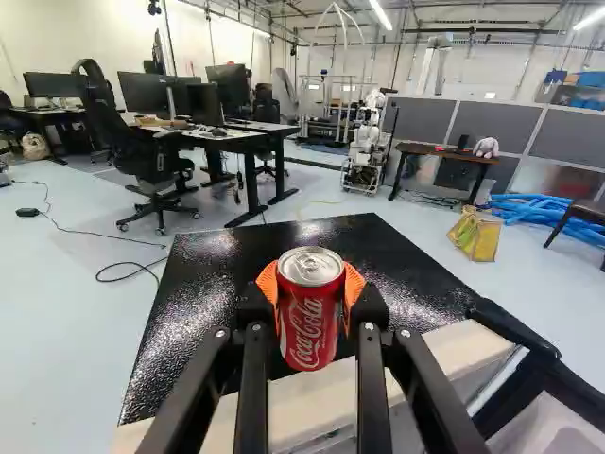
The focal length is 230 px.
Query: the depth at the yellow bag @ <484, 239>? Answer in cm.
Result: Its depth is about 182.1 centimetres.
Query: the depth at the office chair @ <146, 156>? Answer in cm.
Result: Its depth is about 162.6 centimetres.
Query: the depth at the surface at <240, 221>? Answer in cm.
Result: Its depth is about 218.4 centimetres.
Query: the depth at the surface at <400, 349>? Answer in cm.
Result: Its depth is about 11.7 centimetres.
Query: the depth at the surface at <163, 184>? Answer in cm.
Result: Its depth is about 187.4 centimetres.
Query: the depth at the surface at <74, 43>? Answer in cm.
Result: Its depth is about 364.9 centimetres.
